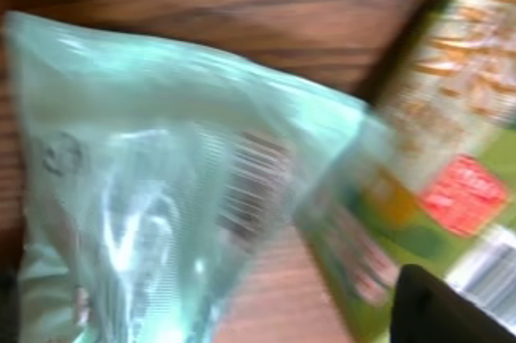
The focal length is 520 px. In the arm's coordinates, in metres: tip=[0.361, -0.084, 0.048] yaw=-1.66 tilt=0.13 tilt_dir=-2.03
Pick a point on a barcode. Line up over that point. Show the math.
Barcode: pixel (254, 182)
Where the gripper would land: (174, 161)
Gap right in the picture ~ 0.021 m
Gap up in the picture ~ -0.006 m
Picture right, in the arm's axes = (cos(yaw), sin(yaw)) = (cos(-1.66), sin(-1.66)) = (-0.089, -0.996)
Picture up, in the arm's axes = (-sin(yaw), cos(yaw)) = (0.996, -0.089)
Move = gap right * picture right + gap up * picture up = 0.021 * (-0.089, -0.996) + (-0.006) * (0.996, -0.089) = (-0.008, -0.020) m
New position = tip + move = (0.361, -0.084) + (-0.008, -0.020) = (0.353, -0.104) m
Distance to move = sqrt((-0.008)**2 + (-0.020)**2) = 0.022 m
Lined up already (within 0.02 m)? 0.022 >= 0.02, so no
